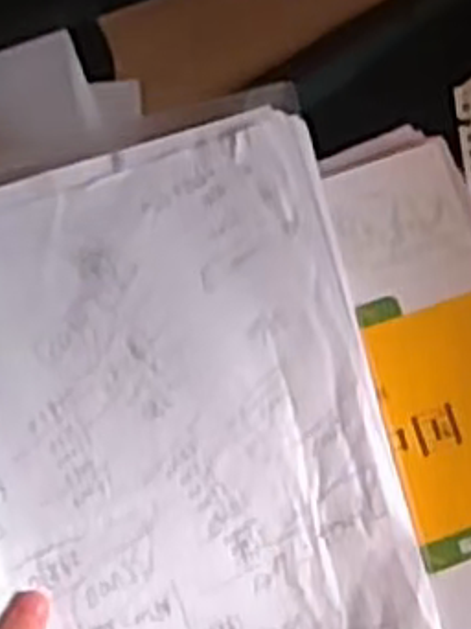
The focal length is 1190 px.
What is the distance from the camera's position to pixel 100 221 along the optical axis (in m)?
0.56

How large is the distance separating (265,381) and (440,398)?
0.282ft

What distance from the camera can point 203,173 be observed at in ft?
1.84

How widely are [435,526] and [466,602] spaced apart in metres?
0.04

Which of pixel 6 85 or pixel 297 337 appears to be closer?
pixel 297 337

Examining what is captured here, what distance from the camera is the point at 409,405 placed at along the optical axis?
0.56 metres

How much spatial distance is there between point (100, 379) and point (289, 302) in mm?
94

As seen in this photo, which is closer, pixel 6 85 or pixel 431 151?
pixel 431 151

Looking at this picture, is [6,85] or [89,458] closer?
[89,458]

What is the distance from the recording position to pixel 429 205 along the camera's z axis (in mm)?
580

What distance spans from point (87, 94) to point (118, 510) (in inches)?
10.56

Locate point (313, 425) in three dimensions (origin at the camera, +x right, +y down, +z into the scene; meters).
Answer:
(0.036, 0.051, 0.550)

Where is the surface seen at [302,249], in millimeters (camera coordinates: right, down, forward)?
(31, -30, 560)

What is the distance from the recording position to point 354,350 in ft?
1.83

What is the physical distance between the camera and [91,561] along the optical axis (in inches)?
21.48

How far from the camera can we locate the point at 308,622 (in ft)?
1.78

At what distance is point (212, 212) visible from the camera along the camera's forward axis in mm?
560

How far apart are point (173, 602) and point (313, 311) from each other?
0.15 metres

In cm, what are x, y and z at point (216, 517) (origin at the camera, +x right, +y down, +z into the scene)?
(-0.9, 9.4, 54.7)

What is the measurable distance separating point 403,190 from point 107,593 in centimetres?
23.7

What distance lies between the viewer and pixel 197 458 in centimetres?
54.9
